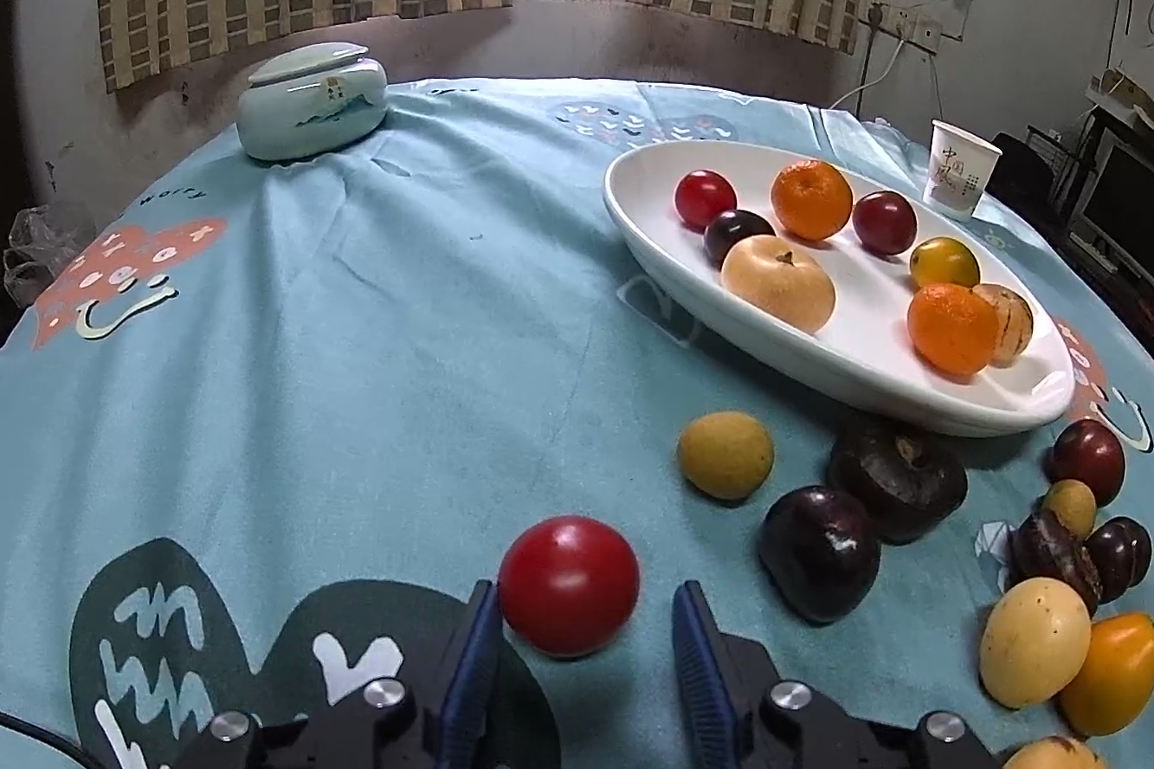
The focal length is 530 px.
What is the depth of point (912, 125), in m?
0.93
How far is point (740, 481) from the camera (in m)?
0.14
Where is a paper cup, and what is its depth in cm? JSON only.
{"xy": [963, 169], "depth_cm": 33.5}
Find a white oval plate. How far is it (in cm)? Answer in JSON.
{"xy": [846, 394], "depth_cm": 15.7}
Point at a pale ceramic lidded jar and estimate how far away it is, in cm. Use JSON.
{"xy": [313, 104], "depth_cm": 30.4}
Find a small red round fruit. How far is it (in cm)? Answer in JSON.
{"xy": [569, 584], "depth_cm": 10.8}
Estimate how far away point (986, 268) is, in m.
0.25
